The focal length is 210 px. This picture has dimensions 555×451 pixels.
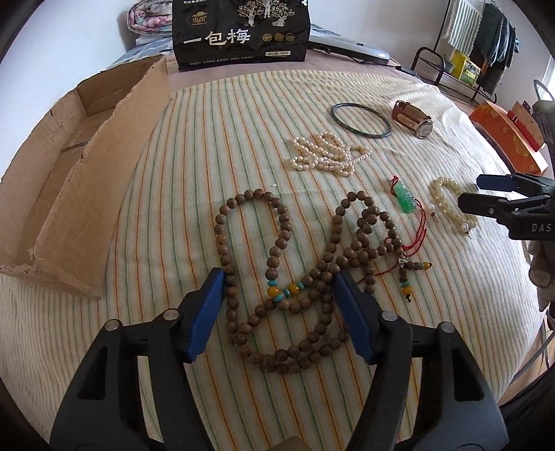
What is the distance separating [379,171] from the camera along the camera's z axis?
0.166 m

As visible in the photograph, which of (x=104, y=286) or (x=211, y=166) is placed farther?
(x=211, y=166)

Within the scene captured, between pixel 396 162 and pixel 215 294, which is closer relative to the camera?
pixel 215 294

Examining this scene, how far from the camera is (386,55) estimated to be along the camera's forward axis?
1.180 feet

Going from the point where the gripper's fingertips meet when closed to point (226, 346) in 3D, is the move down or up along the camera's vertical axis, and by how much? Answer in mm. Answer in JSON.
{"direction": "down", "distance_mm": 32}

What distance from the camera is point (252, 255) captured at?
4.80 inches

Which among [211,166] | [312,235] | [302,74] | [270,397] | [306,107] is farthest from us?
[302,74]

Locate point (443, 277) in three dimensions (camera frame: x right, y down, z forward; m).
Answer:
(0.122, 0.044, 0.120)

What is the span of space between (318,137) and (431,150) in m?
0.148

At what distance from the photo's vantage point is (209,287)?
0.092 m

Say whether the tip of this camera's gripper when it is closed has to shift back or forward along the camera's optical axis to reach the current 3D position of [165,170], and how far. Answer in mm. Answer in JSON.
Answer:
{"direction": "forward", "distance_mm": 21}

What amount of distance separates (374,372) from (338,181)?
13.3 centimetres

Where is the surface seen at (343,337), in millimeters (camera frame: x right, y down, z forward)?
(35, 64, 99)

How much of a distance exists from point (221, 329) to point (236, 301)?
0.018 metres

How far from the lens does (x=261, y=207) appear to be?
13.9 cm

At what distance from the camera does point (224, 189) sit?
0.472ft

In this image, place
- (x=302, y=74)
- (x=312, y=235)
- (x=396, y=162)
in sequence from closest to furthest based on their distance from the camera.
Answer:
1. (x=312, y=235)
2. (x=396, y=162)
3. (x=302, y=74)

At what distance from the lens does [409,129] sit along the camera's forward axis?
21.5cm

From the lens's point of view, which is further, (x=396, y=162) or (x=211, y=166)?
(x=396, y=162)

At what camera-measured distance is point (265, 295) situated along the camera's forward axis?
111 millimetres

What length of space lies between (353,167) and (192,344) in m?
0.165

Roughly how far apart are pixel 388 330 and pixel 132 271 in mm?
141

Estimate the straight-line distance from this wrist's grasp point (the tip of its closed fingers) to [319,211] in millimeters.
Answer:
49

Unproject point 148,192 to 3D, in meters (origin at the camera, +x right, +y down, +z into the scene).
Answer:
(-0.098, -0.020, 0.140)

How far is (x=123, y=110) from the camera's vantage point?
10.9cm

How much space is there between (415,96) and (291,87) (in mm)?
238

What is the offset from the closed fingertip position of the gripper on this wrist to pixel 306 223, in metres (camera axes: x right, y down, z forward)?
(0.018, -0.032, 0.004)
